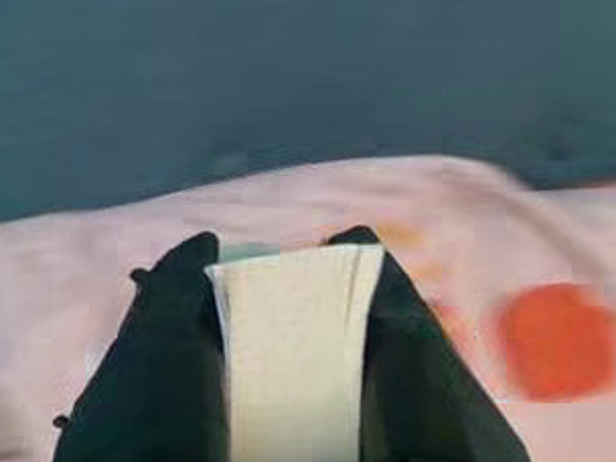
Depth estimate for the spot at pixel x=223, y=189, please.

About 15.2 inches.

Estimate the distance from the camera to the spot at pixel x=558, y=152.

About 20.3 inches.

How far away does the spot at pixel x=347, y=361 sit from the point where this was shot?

About 3.1 inches.

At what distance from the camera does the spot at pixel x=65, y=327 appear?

About 13.1 inches.

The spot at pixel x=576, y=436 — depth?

About 14.5 inches.

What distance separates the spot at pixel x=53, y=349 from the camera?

About 12.9 inches.

